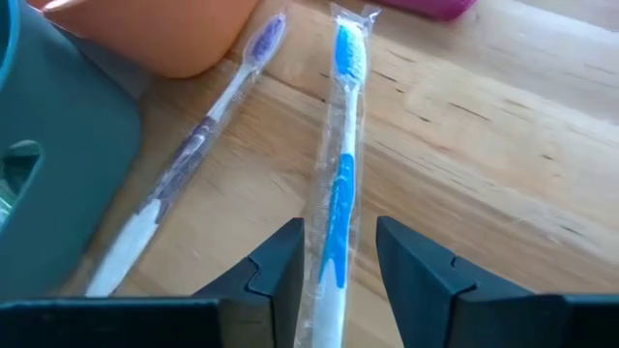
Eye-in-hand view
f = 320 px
How far across, left or right, is the purple toothbrush at column 198, row 159 from the jaws?
(A) 0.073 m left
(B) 0.073 m right
A
What is the projected distance from the fingertips to the blue toothbrush at column 340, row 184 along the approach direction?
(A) 0.089 m
(B) 0.419 m
(C) 0.041 m
(D) 0.193 m
C
Camera distance of the purple toothbrush at column 198, row 159?
(A) 0.165 m
(B) 0.088 m
(C) 0.310 m
A
